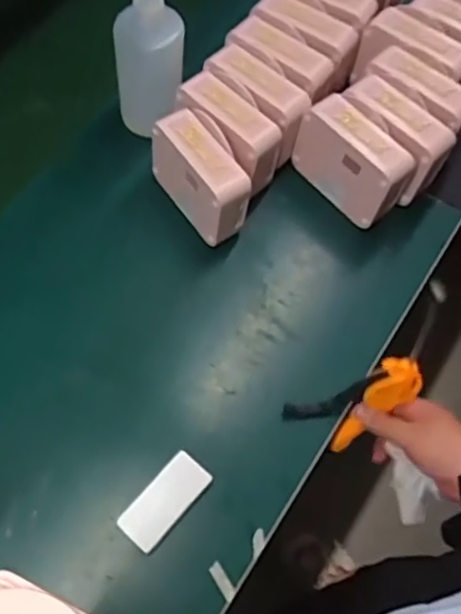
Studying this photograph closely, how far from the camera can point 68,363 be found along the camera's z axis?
676mm

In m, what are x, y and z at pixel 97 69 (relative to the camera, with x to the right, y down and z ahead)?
(-0.159, -0.284, 0.738)

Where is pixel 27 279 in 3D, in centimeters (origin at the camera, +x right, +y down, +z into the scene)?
(-23.0, -3.2, 69.4)

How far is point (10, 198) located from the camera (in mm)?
738

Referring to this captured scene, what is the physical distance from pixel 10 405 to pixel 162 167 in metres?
0.306

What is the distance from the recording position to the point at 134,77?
2.192ft

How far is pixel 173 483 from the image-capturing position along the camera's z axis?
583 millimetres

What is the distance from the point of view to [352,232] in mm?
735

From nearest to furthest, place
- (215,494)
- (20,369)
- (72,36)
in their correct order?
1. (215,494)
2. (20,369)
3. (72,36)

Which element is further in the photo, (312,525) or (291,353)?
(312,525)

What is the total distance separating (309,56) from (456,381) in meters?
1.048

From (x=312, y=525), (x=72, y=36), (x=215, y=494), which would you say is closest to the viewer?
(x=215, y=494)

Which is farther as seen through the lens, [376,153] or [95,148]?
[95,148]

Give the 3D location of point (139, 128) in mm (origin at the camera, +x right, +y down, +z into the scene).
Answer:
(-110, -214, 744)

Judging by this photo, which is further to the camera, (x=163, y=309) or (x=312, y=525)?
(x=312, y=525)

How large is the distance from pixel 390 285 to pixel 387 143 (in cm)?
15.6

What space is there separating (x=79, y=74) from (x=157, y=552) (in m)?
0.544

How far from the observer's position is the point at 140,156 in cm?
74.8

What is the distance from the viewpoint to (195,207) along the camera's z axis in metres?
0.669

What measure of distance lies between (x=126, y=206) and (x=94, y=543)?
1.223 ft

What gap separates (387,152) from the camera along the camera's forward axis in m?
0.656

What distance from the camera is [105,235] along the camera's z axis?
28.11 inches

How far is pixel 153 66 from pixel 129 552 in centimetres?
48.4
